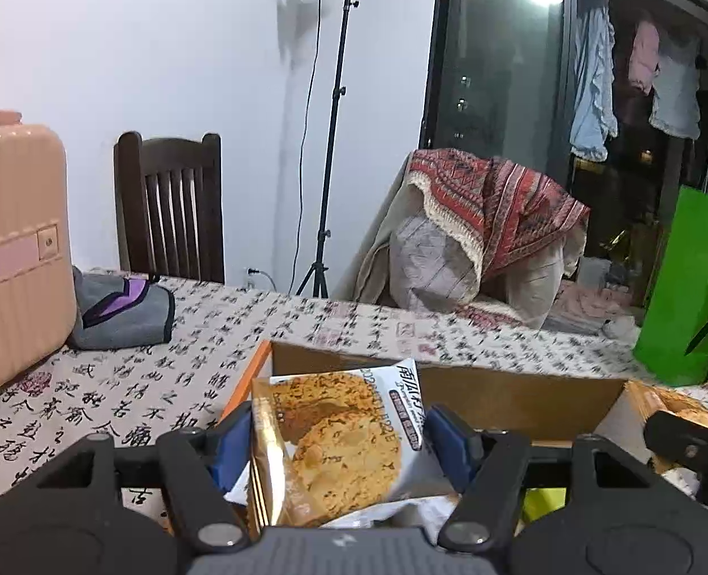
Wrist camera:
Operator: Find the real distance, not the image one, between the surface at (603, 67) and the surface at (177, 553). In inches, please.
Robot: 111.5
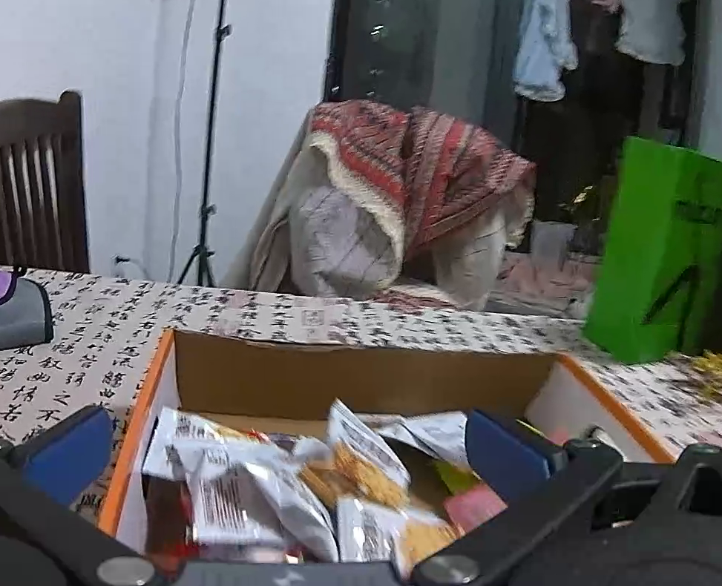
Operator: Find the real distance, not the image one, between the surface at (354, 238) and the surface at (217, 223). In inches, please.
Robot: 31.0
